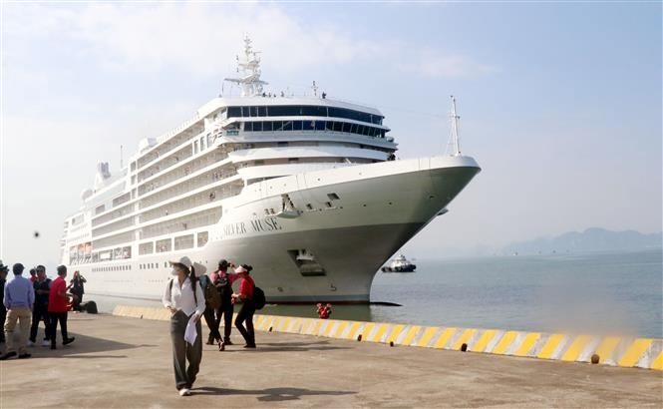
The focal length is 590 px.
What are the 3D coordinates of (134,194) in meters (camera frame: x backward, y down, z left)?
(-48.88, -0.87, 16.36)

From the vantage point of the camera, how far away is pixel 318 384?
7254 mm

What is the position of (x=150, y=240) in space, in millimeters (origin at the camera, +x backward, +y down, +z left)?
(-42656, 2632, 13124)

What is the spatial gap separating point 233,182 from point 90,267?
39131mm

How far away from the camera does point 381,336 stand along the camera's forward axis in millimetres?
11523

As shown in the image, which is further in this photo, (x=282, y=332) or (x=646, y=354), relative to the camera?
(x=282, y=332)

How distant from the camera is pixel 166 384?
7.46 m

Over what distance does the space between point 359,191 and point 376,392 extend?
709 inches

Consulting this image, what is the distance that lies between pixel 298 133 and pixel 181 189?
11.7 m

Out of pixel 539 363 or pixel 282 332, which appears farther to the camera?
pixel 282 332

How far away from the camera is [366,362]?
8891mm

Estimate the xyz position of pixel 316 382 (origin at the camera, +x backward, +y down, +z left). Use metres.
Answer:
(-7.39, 2.23, 0.19)

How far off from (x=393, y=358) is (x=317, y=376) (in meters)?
1.85

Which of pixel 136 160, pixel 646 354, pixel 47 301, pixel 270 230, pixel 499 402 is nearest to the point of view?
pixel 499 402

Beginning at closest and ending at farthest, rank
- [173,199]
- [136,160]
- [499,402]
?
[499,402] < [173,199] < [136,160]

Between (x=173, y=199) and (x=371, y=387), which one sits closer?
(x=371, y=387)

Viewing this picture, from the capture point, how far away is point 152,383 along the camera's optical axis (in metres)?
7.54

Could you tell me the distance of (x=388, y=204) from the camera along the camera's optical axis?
24859mm

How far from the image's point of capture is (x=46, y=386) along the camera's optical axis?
762cm

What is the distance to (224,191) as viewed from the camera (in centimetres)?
3192

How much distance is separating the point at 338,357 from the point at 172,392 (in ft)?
10.7

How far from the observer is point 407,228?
26.2 m

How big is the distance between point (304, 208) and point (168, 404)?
19.7 m
